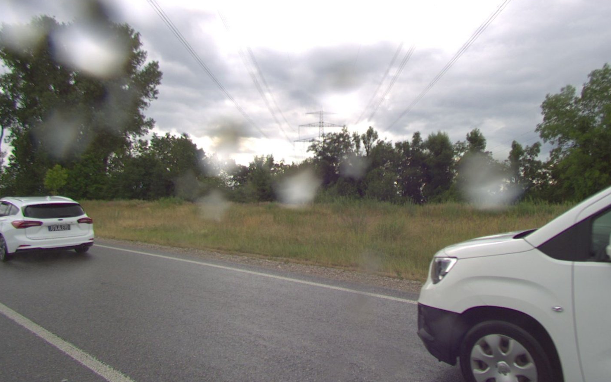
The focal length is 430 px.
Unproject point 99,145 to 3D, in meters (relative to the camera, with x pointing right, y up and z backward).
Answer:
(-32.11, 6.89, -69.37)

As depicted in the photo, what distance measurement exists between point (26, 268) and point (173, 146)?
5437 cm

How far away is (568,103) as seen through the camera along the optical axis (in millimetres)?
41065

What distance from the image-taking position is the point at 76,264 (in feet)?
30.7

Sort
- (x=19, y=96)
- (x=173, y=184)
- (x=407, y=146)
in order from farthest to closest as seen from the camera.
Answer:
(x=19, y=96), (x=173, y=184), (x=407, y=146)

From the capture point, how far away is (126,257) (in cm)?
1051

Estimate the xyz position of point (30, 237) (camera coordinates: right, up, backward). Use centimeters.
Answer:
(-550, -90, -899)

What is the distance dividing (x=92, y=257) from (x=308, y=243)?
19.6ft

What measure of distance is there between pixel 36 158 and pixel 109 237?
6873cm

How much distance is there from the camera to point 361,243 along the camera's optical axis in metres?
12.5

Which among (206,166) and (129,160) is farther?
(129,160)

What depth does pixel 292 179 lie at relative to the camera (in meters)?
61.0

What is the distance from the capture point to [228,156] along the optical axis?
211ft

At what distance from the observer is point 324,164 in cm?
5132

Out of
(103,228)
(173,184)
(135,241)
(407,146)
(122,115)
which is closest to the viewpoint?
(103,228)

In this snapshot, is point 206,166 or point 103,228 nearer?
point 103,228

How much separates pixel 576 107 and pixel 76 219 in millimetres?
46407

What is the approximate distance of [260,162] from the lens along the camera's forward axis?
65.6 m

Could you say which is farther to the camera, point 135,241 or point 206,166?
point 206,166

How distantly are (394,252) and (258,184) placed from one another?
132 feet

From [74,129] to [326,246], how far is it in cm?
6665

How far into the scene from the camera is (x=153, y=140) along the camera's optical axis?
69915 mm

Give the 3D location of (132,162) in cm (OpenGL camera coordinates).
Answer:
(-2544, 415, -6504)
